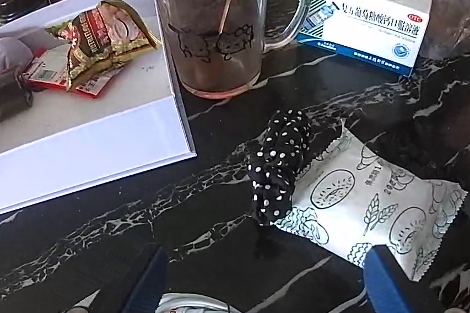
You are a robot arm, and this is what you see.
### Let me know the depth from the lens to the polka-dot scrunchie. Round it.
Roughly 19 cm

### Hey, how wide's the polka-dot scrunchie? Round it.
Roughly 3 cm

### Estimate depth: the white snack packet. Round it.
Roughly 17 cm

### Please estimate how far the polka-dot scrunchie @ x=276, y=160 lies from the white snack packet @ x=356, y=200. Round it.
Roughly 5 cm

